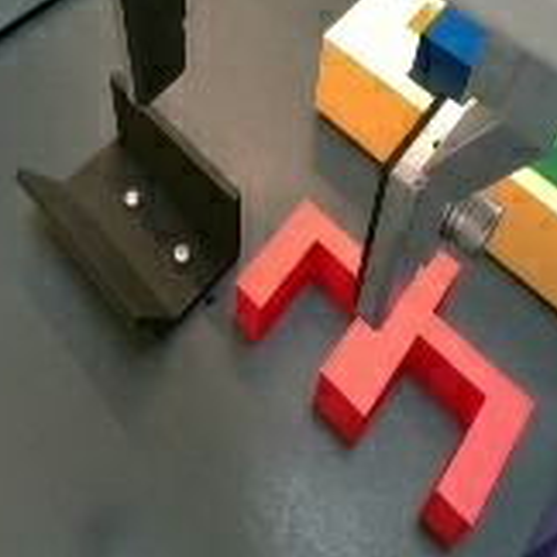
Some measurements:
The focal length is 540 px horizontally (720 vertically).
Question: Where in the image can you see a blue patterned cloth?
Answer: Can't see any blue patterned cloth.

Question: Does this frame include the fixture?
Answer: Yes.

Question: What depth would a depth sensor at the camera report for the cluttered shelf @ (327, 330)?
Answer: Not in frame.

Question: Guess how far the point at (489, 479) is from the lens.
Answer: 275 mm.

